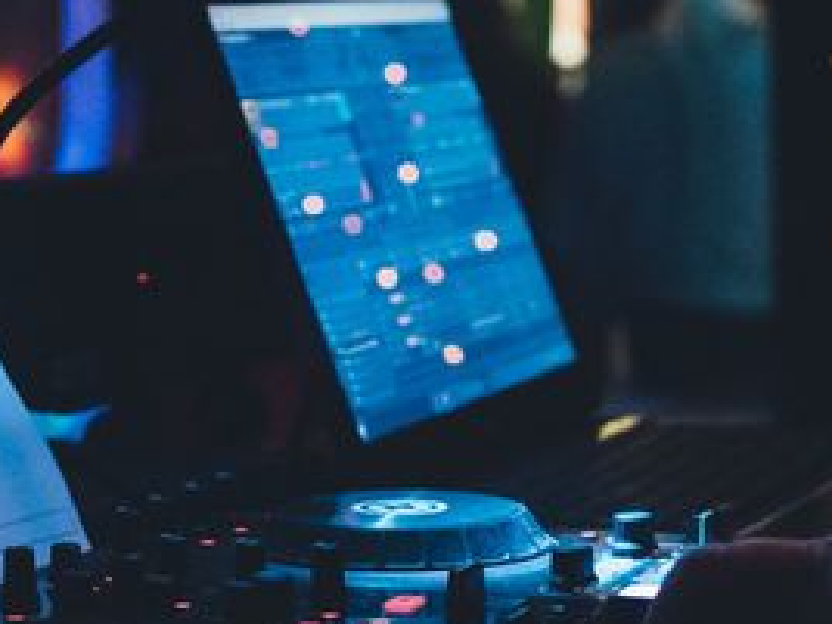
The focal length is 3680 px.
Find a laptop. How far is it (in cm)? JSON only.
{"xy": [457, 280], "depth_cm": 209.5}
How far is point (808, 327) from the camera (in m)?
2.944
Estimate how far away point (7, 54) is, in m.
3.032
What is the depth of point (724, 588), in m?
1.480
